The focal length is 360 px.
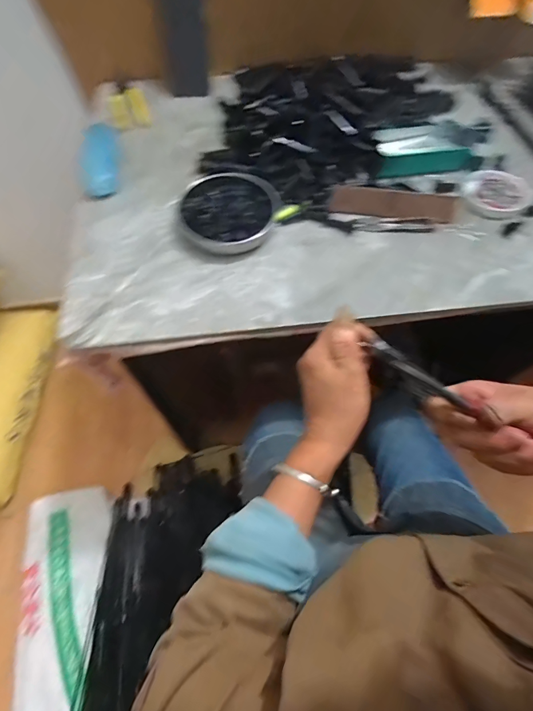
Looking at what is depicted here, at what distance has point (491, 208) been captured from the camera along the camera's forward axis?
1.851 ft

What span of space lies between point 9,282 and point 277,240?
1104 millimetres

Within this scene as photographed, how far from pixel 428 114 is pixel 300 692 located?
2.848 ft

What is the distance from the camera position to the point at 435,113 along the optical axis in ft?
2.308

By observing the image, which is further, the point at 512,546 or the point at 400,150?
the point at 400,150

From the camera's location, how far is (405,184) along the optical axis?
0.588 m

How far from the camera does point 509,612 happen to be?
20.7 centimetres

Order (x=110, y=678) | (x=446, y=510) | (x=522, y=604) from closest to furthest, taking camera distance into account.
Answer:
(x=522, y=604) < (x=446, y=510) < (x=110, y=678)

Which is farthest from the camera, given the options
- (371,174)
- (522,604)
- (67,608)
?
(67,608)

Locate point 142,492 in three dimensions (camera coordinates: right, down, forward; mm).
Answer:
(-381, 420, 1099)

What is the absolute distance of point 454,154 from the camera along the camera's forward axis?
594mm

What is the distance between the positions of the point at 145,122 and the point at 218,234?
0.360 meters

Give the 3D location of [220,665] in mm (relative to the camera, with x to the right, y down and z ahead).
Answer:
(-29, 196, 221)

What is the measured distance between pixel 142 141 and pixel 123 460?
913 mm

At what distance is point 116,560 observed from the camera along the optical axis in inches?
39.85

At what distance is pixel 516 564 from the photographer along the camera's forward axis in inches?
10.37

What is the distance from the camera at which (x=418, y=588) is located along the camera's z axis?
0.771 ft

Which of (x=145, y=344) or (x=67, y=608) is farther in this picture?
(x=67, y=608)

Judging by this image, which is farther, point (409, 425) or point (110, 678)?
point (110, 678)

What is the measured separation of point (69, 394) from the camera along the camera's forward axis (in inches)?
49.86

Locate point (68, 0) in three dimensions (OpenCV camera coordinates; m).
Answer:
(-0.341, -0.612, 0.654)

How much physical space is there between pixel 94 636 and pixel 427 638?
108.1cm

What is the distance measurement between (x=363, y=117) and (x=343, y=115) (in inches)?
2.44
